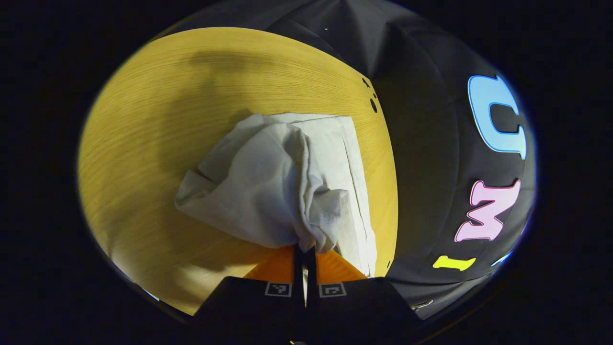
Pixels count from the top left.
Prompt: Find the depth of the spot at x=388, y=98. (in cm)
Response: The depth is 34.3cm.

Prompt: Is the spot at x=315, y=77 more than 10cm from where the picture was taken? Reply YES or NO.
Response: YES

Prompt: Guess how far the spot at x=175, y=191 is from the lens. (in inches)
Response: I'd estimate 2.9in.

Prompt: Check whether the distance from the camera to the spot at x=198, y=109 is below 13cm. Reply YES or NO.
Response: YES

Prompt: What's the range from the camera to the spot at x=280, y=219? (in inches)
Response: Estimated at 4.3in.

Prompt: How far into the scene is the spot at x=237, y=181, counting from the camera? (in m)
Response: Its depth is about 0.093m.

